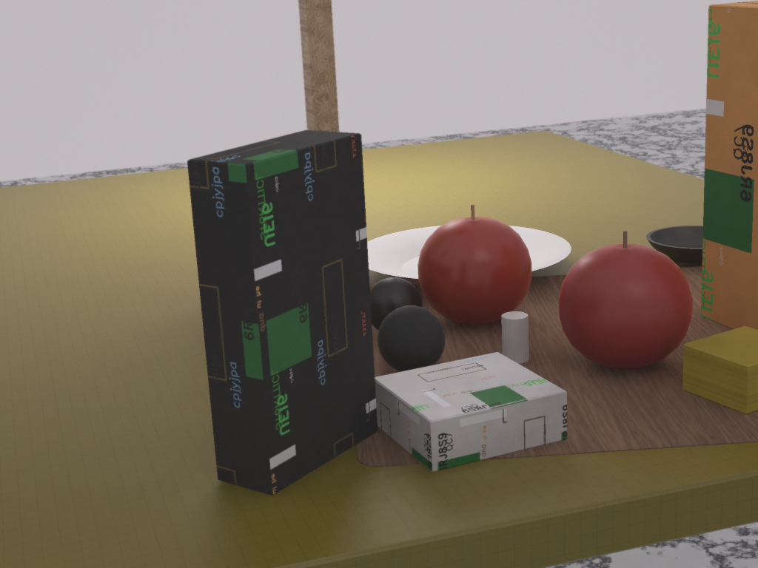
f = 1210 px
Q: Tell me how far into the scene the block at (x=724, y=369) sits, measured from the camera. Report lengths in centimetres. Digits only.
A: 67.9
Q: The cap at (x=515, y=336) or the spot at pixel (x=657, y=239), which one's closer?
A: cap at (x=515, y=336)
Q: Depth reading at the spot at pixel (x=719, y=245), in centimetres? Digits only.
A: 81.1
Q: Can you tell how far the box at (x=470, y=410) is from the camera, in centimetres? Digits only.
A: 62.5
Q: Farther one, the spot at pixel (x=322, y=349) or the spot at pixel (x=645, y=167)?
A: spot at pixel (x=645, y=167)
Q: Of the two, the spot at pixel (x=753, y=293) and the spot at pixel (x=335, y=246), which is closest to the camera?
A: spot at pixel (x=335, y=246)
Q: The spot at pixel (x=385, y=412) — depth, in centimetres? Digits only.
A: 66.8
